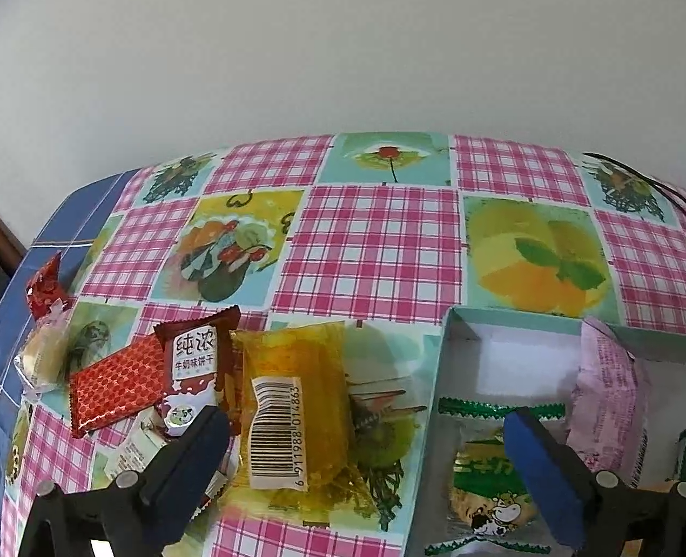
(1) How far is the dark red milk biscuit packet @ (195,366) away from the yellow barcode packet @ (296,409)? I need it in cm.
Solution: The distance is about 7.9 centimeters.
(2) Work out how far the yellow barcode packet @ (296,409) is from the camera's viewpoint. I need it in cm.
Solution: That's 13.0 centimeters.
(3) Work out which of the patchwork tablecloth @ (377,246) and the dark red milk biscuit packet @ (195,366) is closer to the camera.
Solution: Pretty sure it's the dark red milk biscuit packet.
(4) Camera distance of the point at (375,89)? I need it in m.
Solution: The depth is 0.294 meters.
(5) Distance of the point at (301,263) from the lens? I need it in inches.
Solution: Somewhere near 9.1 inches.
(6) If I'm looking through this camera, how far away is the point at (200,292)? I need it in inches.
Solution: The camera is 9.3 inches from the point at (200,292).
